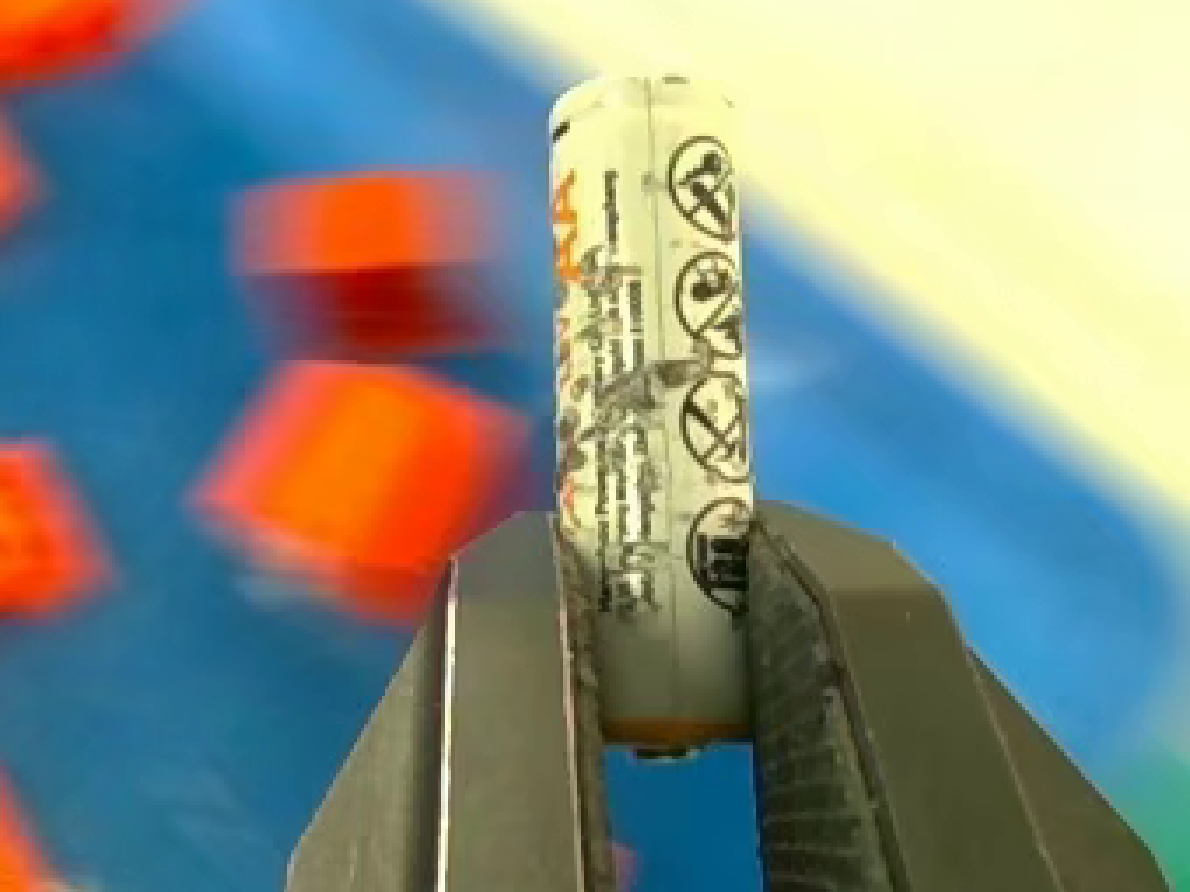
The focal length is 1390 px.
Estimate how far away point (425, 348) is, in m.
0.220
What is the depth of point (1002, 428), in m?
0.193
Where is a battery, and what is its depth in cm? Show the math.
Pixel: (652, 358)
Endpoints: (645, 77), (660, 749)
Apparent span = sqrt((660 - 645)^2 + (749 - 77)^2) = 672 px
Actual span: about 5.0 cm
Distance = focal length * actual span / apparent span = 1390 * 5.0 / 672 = 10.3 cm
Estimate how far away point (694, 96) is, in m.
0.105
